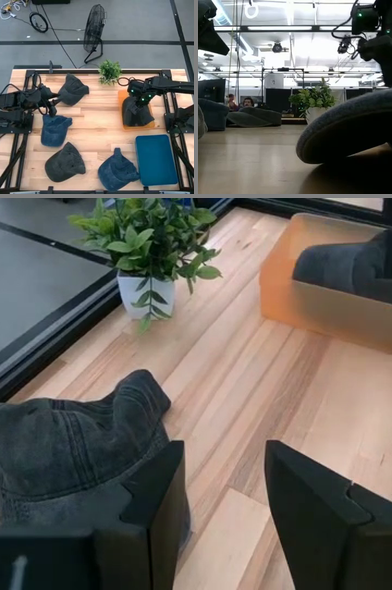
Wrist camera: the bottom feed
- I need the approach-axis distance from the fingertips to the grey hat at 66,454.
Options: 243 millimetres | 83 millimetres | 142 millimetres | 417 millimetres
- 142 millimetres
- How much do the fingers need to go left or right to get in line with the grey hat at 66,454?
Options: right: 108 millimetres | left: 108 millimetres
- left: 108 millimetres
